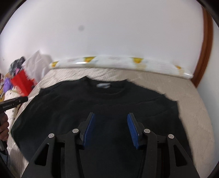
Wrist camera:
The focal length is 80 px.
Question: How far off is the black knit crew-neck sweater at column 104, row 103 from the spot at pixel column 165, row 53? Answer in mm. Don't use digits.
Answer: three hundred eighty-five millimetres

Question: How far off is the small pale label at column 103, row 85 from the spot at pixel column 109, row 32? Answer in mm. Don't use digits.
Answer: two hundred fifty-five millimetres

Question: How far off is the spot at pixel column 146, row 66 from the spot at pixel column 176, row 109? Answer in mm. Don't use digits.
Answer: two hundred forty-one millimetres

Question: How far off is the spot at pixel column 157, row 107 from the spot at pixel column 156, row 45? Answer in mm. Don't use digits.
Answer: two hundred ninety-nine millimetres

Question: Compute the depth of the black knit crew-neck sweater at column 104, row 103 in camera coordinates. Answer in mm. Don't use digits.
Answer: two hundred thirty-four millimetres

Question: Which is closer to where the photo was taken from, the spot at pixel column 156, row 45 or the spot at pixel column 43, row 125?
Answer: the spot at pixel column 43, row 125

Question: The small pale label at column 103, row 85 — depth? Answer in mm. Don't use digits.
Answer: two hundred ninety-one millimetres

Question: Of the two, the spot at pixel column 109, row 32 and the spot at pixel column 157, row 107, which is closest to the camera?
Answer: the spot at pixel column 157, row 107

